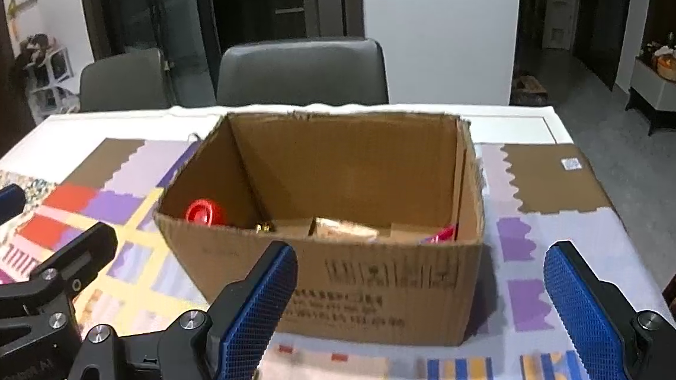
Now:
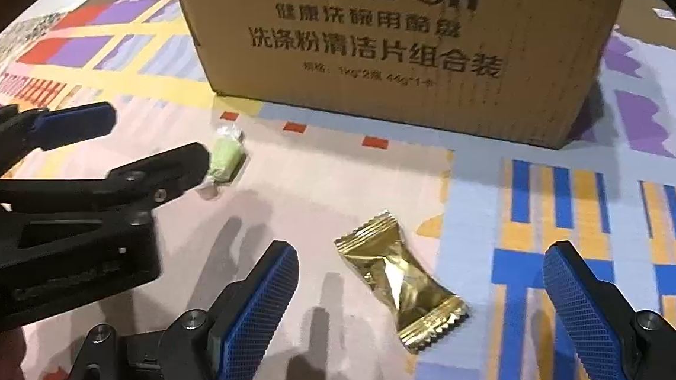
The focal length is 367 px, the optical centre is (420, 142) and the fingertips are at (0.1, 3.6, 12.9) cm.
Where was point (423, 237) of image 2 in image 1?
out of view
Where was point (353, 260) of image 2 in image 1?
out of view
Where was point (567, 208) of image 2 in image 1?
out of view
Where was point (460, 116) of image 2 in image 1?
[389, 339]
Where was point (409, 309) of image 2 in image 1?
out of view
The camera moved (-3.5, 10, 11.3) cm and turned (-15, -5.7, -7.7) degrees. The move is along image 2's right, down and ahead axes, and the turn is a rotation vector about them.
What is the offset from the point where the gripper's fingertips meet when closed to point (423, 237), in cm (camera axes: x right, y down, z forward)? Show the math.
Same point in image 1: out of view, so can't triangulate
Estimated depth ≈ 16.3 cm
Right of the camera = (x - centre x) * depth / focal length = (423 - 420) * 16.3 / 367 = 0.1 cm
Down from the camera = (y - centre y) * depth / focal length = (237 - 142) * 16.3 / 367 = 4.2 cm
Offset = (right, down, depth) - fingertips = (0.1, 4.2, 16.3) - (0.1, 3.6, 12.9) = (0.0, 0.6, 3.4) cm
Would closing now pinch that exact spot? no
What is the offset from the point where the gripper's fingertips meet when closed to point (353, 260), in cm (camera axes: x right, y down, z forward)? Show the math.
Same point in image 1: out of view, so can't triangulate
Estimated depth ≈ 14.7 cm
Right of the camera ≈ -2.8 cm
Down from the camera ≈ 5.0 cm
Offset = (right, down, depth) - fingertips = (-2.8, 5.0, 14.7) - (0.1, 3.6, 12.9) = (-2.9, 1.4, 1.8) cm
Would closing now pinch that exact spot? maybe
